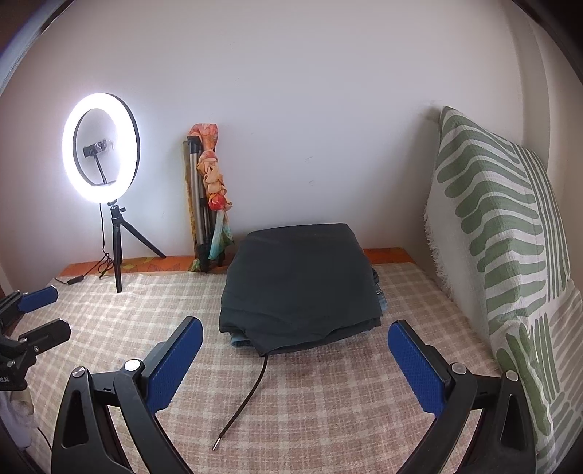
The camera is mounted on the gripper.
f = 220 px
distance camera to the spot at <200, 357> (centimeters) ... 28
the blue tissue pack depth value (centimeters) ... no blue tissue pack in view
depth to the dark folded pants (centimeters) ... 35
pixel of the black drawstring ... <245, 401>
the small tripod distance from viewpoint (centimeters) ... 41
